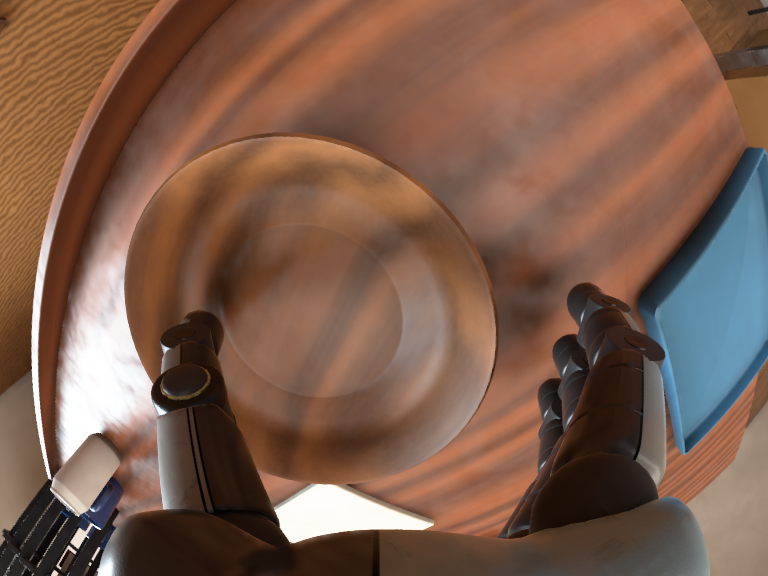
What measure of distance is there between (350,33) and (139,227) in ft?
0.48

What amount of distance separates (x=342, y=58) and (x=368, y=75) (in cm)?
1.8

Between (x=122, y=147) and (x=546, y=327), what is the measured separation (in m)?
0.31

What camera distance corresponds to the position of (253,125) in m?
0.14

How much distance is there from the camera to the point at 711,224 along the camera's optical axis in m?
0.13

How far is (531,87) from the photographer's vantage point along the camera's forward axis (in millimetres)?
132

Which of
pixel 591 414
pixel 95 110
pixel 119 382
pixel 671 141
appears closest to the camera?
pixel 591 414

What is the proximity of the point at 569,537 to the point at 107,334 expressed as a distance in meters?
0.33

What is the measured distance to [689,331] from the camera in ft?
0.58

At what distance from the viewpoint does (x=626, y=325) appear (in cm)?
8.7

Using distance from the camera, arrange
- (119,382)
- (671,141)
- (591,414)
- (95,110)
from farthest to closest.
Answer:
1. (119,382)
2. (671,141)
3. (95,110)
4. (591,414)

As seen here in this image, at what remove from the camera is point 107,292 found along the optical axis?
0.603 feet

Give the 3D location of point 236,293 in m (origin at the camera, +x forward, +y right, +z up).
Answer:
(0.172, -0.089, -0.003)

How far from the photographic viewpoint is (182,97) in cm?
13.5

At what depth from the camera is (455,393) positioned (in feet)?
0.51

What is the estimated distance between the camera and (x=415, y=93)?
137 mm

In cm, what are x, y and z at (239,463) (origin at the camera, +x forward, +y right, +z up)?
(6.7, -3.9, -4.7)

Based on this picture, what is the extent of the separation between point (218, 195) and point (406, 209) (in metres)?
0.09

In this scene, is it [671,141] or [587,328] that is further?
[671,141]

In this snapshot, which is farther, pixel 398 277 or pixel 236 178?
pixel 398 277

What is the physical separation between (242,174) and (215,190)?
18 mm

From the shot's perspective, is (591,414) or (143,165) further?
(143,165)

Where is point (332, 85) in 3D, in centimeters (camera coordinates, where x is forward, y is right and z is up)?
(13.6, -2.7, 10.6)
